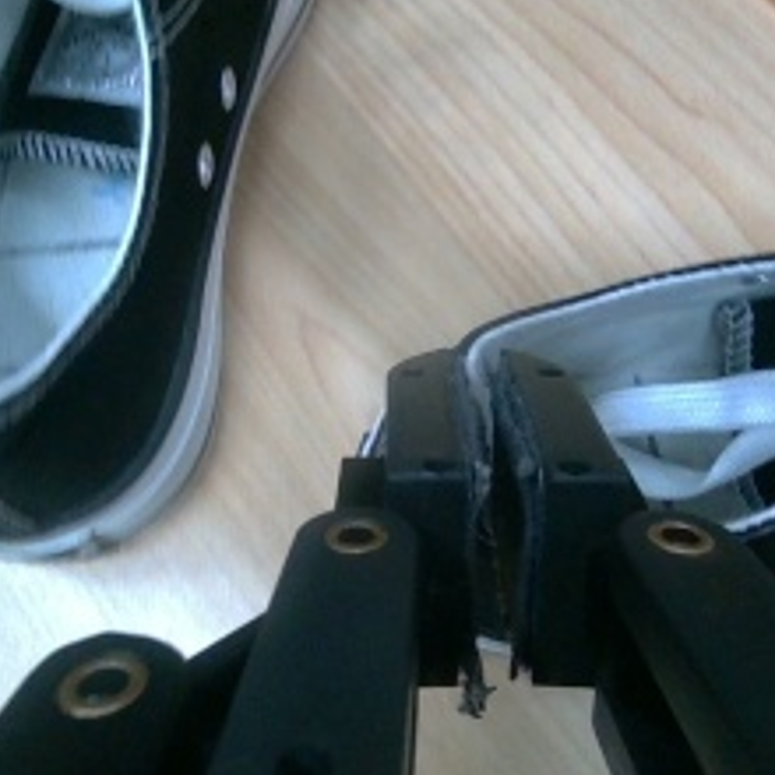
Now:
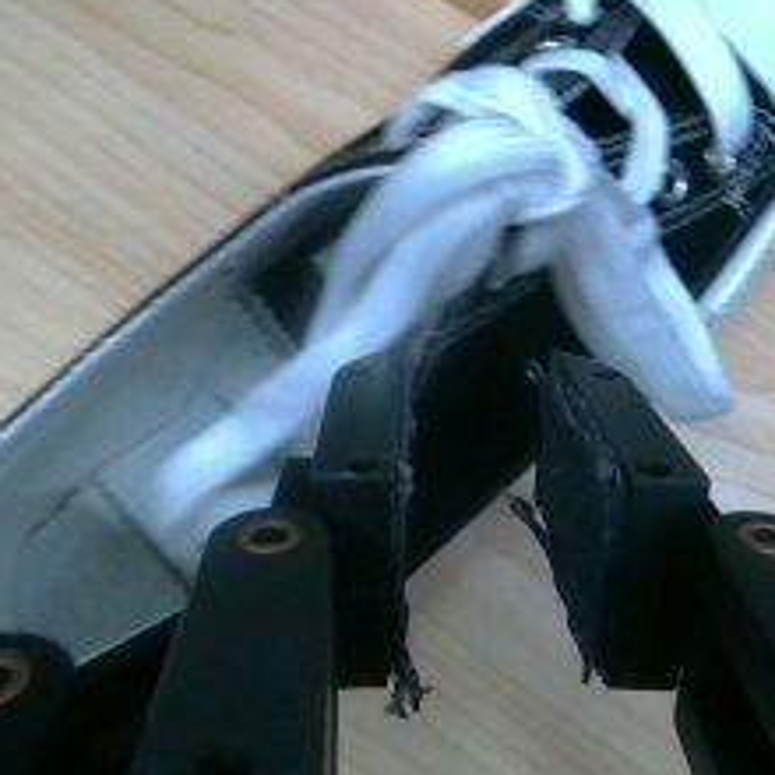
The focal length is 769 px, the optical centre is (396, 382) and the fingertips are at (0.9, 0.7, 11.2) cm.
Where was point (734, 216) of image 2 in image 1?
out of view
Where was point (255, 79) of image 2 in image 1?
[717, 166]
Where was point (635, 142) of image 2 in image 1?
out of view
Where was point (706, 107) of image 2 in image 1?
out of view
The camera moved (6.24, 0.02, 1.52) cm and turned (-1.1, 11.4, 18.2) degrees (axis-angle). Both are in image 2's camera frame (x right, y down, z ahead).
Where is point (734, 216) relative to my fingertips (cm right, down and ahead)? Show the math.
Same point in image 1: out of view, so can't triangulate
Depth: about 18.1 cm
Right of the camera = (x - centre x) * depth / focal length = (734 - 396) * 18.1 / 769 = 8.0 cm
Down from the camera = (y - centre y) * depth / focal length = (216 - 382) * 18.1 / 769 = -3.9 cm
Offset = (right, down, depth) - fingertips = (8.0, -3.9, 18.1) - (0.9, 0.7, 11.2) = (7.1, -4.6, 6.9) cm
Is that point where the fingertips would close? no
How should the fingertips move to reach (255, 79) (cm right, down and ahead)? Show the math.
Same point in image 1: (717, 166)
Lens distortion: small
With the camera's turn undone = (717, 166) rotated by (1.1, -11.4, -18.2) degrees = (473, 99)
Disparity in x = 473 - 255 = 218 px
Pixels from centre = 473 - 396 = 77 px
Depth = (focal length * move right - pixels from centre * move ahead) / disparity = (769 * 6.24 - 77 * 1.52) / 218 = (4798.56 - 117.04) / 218 = 4681.52 / 218 = 21.5 cm
Right of the camera = (x - centre x) * depth / focal length = (255 - 396) * 21.5 / 769 = -3.9 cm
Down from the camera = (y - centre y) * depth / focal length = (79 - 382) * 21.5 / 769 = -8.5 cm
Offset = (right, down, depth) - fingertips = (-3.9, -8.5, 21.5) - (0.9, 0.7, 11.2) = (-4.8, -9.2, 10.3) cm
Is that point where the fingertips would close? no
